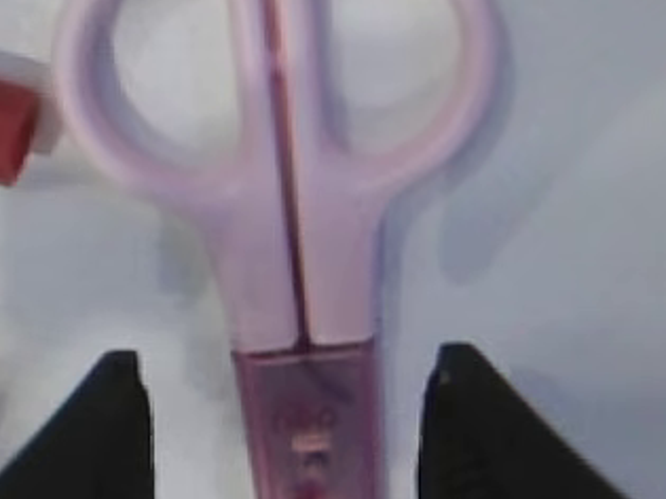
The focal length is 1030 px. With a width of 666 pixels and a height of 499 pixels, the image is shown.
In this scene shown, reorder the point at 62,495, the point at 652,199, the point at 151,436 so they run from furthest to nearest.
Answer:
the point at 652,199 → the point at 151,436 → the point at 62,495

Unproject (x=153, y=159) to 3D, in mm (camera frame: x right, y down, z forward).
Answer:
(-23, -12, 133)

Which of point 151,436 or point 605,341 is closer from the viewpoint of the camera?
point 151,436

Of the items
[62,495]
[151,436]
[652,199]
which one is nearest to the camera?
[62,495]

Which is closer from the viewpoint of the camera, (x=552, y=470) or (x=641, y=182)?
(x=552, y=470)

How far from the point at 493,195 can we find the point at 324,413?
0.121 ft

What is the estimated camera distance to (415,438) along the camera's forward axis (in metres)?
0.15

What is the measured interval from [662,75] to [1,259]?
0.09 meters

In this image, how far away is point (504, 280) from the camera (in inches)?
5.50

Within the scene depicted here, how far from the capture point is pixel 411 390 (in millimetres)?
144

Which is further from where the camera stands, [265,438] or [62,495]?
[265,438]

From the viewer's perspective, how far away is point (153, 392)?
14.4cm

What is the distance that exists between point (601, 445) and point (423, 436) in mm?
39

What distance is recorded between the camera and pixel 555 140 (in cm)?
13.4

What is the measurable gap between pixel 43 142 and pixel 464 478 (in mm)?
68

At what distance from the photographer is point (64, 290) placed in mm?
138

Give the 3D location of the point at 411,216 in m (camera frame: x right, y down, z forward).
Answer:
(0.010, -0.004, 0.136)

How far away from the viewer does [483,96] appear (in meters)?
0.13

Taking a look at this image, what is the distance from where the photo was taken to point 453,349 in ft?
0.39

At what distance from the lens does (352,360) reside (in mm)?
139

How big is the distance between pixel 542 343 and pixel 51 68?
0.07 m

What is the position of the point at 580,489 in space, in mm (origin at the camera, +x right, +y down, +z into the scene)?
(20, 20, 89)
